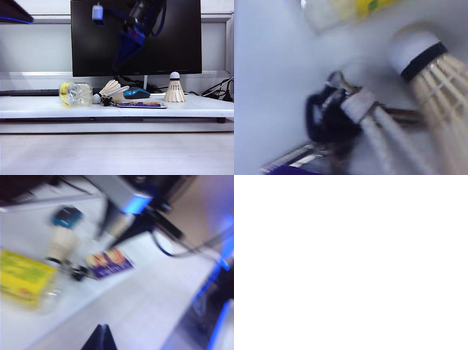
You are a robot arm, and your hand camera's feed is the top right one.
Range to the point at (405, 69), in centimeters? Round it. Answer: 18 centimeters
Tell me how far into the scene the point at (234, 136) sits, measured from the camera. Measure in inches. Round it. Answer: 7 inches
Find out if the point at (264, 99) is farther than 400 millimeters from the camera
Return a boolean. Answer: False
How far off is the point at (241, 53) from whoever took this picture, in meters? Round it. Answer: 0.19 meters
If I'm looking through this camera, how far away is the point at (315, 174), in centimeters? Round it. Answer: 19 centimeters
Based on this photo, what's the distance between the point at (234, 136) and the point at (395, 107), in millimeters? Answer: 85 millimeters
